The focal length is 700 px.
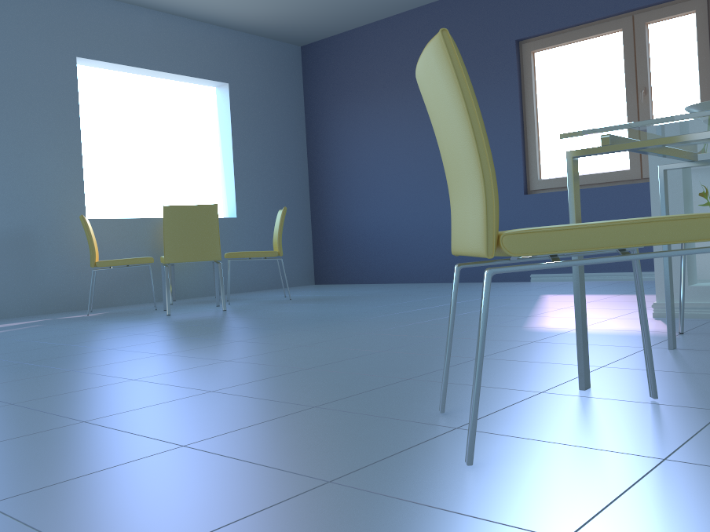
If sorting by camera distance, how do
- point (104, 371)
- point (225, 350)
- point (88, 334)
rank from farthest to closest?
point (88, 334) → point (225, 350) → point (104, 371)

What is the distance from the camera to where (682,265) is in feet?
7.70

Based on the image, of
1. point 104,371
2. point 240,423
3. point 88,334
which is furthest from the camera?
point 88,334

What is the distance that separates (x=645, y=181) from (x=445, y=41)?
14.5ft

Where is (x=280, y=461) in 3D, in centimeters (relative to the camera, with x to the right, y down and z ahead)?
(-13, 34, 120)

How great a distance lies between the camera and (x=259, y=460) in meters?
1.22

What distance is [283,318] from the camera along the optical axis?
148 inches

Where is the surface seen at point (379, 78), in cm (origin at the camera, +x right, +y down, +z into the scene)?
(24, -179, 658)

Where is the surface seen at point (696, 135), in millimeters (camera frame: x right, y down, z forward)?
(696, -267, 1402)

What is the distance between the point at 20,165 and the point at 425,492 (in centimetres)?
495

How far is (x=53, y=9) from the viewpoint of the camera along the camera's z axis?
5.32 metres

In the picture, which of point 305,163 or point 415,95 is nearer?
point 415,95

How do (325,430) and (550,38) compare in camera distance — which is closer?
(325,430)

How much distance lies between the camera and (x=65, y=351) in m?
2.94

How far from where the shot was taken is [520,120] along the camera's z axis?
5.64 m

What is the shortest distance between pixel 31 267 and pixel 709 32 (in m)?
5.09

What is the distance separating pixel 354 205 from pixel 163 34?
2338mm

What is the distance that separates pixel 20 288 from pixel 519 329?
3.87 metres

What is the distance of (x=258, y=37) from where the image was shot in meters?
6.84

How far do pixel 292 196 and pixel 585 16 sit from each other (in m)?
3.27

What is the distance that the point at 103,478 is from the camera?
1.18 meters

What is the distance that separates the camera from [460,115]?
1122 millimetres

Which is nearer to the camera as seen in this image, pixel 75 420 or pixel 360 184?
pixel 75 420
